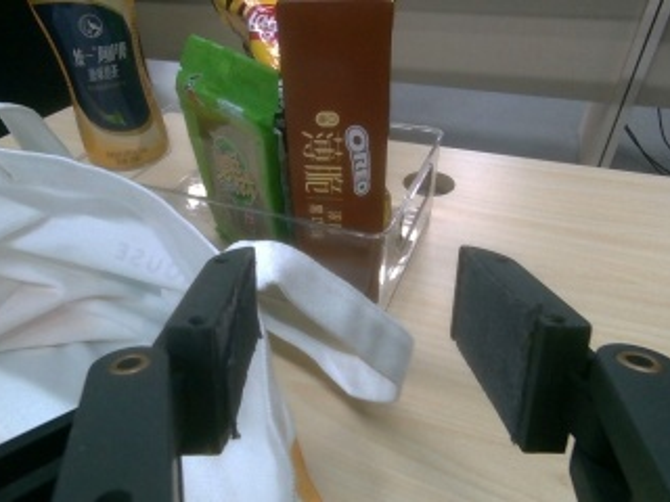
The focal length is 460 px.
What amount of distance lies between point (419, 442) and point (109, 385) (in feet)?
0.704

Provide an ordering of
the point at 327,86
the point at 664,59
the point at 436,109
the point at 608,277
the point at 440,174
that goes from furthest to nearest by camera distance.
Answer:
the point at 436,109 > the point at 664,59 > the point at 440,174 > the point at 608,277 > the point at 327,86

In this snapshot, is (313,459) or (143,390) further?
(313,459)

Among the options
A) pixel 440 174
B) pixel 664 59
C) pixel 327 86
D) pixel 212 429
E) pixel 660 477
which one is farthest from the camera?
pixel 664 59

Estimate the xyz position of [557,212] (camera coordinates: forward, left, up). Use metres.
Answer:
(0.405, -0.194, 0.034)

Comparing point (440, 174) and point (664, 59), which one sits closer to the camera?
point (440, 174)

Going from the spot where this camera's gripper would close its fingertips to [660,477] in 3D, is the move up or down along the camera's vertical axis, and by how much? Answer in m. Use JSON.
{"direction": "down", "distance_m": 0.017}

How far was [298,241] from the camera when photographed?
0.927 ft

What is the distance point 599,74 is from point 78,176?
1503mm

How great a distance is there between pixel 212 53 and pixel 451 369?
0.799ft

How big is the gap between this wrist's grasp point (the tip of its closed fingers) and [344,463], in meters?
0.159

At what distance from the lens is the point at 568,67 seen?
1.351m

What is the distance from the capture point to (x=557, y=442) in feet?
0.250

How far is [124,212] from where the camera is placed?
0.776 feet

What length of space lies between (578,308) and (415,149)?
0.587 feet

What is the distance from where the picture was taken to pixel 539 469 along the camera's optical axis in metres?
0.230

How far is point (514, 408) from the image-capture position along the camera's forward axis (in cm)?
7.9

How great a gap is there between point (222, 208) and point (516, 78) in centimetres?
138.2

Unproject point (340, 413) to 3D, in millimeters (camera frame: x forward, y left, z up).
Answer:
(257, -3, -92)

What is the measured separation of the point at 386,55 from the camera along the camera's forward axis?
0.704ft

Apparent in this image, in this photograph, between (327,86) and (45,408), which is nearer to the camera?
(327,86)

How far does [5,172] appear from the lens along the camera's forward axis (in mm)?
224

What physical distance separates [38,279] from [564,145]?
195.5cm

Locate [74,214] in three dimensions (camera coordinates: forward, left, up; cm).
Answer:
(25.0, 14.7, 2.1)

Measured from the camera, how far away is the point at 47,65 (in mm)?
1337

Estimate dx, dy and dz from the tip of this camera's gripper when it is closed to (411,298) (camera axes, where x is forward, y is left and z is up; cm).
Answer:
(21.4, -5.0, -2.7)

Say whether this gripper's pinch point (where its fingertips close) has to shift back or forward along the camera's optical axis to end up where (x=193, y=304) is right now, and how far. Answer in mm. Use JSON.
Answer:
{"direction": "back", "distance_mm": 37}
